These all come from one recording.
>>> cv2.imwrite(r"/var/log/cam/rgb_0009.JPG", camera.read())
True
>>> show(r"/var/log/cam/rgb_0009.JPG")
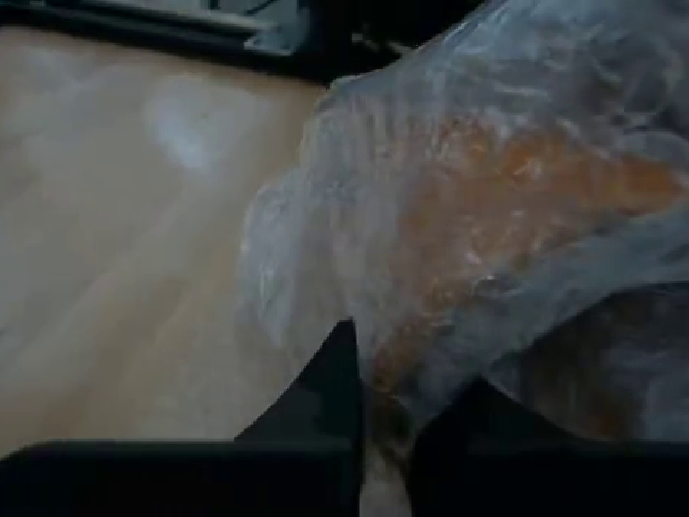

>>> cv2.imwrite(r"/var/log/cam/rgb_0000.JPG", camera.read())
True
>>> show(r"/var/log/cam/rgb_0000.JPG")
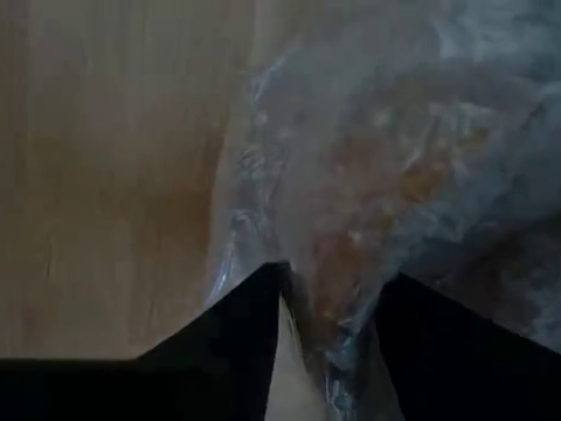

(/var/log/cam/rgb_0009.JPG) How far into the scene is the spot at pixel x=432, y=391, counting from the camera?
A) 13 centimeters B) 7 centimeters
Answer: B
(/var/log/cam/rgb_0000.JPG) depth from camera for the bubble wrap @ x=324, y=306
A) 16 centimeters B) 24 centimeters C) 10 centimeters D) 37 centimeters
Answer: C
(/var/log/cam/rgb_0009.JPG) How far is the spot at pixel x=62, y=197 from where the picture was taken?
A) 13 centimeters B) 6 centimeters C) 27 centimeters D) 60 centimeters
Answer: C
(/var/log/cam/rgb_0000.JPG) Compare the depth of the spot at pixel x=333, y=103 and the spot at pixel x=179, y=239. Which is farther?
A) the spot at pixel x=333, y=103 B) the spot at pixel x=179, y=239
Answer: B
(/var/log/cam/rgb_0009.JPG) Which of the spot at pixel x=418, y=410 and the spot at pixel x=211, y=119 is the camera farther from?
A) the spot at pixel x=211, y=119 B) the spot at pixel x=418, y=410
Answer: A
